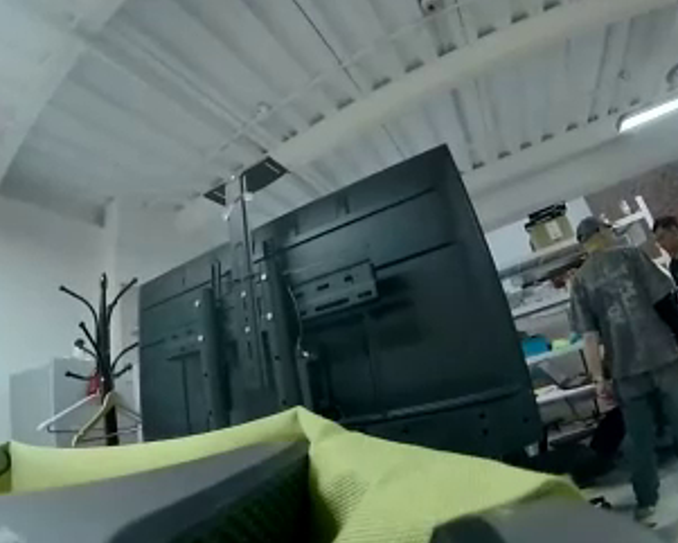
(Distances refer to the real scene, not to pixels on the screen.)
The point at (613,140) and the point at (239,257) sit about 3.88 m from each other.
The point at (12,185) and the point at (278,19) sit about 2.30 m from each other.
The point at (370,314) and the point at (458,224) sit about 0.28 m from each other.
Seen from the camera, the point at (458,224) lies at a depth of 0.72 m.
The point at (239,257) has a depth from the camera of 0.84 m.
